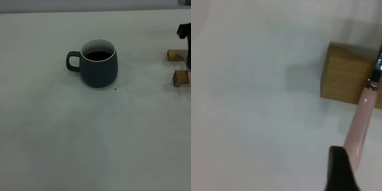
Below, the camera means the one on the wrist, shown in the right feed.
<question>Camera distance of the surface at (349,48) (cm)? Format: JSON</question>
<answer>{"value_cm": 18.0}</answer>
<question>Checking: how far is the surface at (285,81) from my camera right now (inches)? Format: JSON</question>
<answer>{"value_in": 7.8}</answer>
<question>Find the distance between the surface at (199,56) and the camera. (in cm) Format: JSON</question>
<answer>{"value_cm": 20.0}</answer>
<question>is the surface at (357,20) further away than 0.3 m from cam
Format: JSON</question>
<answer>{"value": false}</answer>
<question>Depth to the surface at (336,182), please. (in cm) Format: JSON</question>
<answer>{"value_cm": 8.8}</answer>
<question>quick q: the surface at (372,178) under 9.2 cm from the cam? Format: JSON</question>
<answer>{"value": false}</answer>
